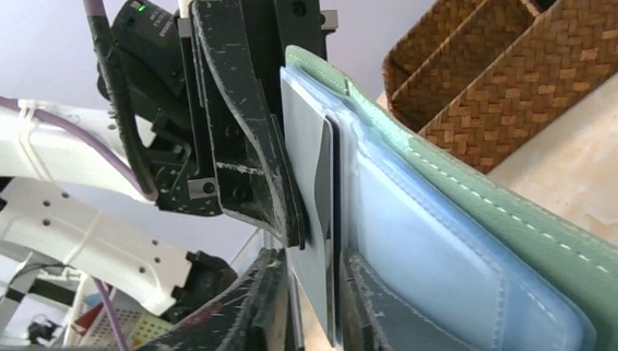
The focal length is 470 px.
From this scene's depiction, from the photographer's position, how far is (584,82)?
1.160 ft

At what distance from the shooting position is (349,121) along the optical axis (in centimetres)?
12.8

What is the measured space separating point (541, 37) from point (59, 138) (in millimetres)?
364

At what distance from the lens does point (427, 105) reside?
47.8 centimetres

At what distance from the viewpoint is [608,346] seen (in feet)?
0.258

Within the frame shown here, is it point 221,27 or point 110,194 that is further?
point 110,194

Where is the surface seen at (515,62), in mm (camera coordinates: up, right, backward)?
(84, 154, -349)

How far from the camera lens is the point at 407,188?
0.366 ft

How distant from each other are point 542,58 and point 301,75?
26.0 cm

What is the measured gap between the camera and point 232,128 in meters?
0.227

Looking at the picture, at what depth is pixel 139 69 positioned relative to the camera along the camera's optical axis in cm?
29.2

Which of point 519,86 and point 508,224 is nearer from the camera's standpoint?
point 508,224

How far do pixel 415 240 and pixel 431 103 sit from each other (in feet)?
1.273

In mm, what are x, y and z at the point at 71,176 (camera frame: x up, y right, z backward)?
(-1, -190, -383)

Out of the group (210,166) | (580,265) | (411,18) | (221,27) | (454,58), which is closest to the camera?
(580,265)

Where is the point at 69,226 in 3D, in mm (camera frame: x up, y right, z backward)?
(-51, -235, -467)

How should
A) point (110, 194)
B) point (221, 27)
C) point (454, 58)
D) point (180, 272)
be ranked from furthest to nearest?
point (110, 194) > point (180, 272) > point (454, 58) > point (221, 27)

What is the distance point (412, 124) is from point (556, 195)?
17.5 centimetres

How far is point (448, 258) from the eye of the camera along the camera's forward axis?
10.1 centimetres

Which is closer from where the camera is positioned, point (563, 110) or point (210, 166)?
point (210, 166)

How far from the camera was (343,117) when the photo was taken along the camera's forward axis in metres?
0.130

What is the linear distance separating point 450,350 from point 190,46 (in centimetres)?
20.4
